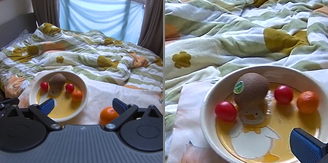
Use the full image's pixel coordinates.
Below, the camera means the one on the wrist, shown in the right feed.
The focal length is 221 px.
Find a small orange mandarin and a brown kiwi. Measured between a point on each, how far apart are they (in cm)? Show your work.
Small orange mandarin: at (308, 101), depth: about 29.9 cm
Brown kiwi: at (252, 84), depth: about 31.9 cm
Offset across the image: about 8.4 cm
Depth offset = 31.9 - 29.9 = 2.0 cm
Straight-line distance = sqrt(offset across the image^2 + depth offset^2) = sqrt(8.4^2 + 2.0^2) = 8.6 cm
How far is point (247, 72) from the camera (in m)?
0.365
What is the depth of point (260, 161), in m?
0.267
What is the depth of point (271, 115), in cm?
32.2
